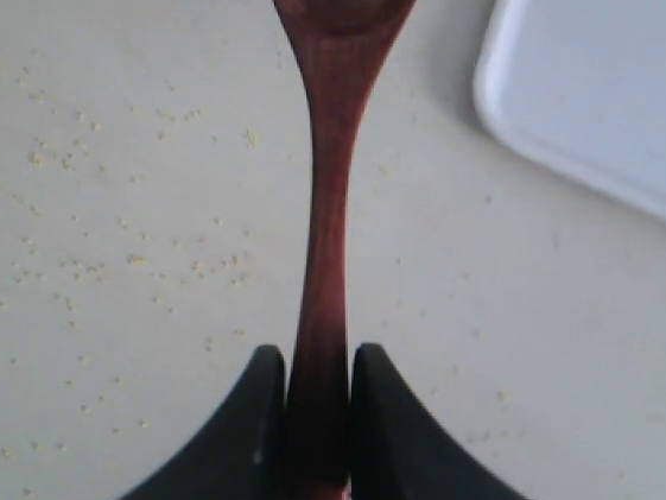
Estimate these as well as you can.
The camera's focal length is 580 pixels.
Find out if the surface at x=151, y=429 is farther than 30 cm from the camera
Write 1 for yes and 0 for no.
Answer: 0
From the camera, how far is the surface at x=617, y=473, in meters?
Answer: That's 0.271 m.
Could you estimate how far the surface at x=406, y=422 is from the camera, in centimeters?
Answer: Estimated at 8.8 cm.
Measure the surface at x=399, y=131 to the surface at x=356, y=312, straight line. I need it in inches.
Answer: Straight line: 3.7 in.
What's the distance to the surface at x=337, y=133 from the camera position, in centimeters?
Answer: About 11.2 cm from the camera.
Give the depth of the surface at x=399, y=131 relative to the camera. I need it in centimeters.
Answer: I'd estimate 29.0 cm.
